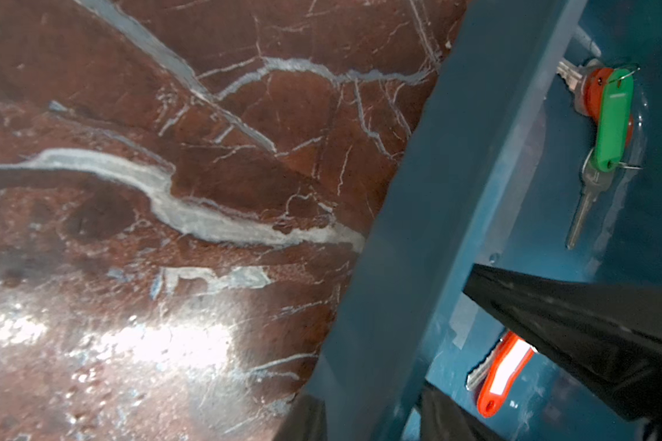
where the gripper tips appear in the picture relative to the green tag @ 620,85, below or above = below
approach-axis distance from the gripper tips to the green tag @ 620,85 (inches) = 5.2
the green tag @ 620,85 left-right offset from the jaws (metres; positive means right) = +0.123
